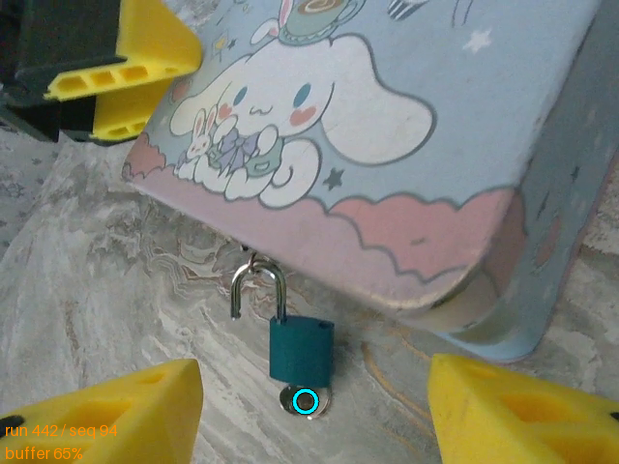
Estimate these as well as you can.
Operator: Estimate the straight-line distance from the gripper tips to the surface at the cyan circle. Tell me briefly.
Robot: The gap is 6.3 centimetres.
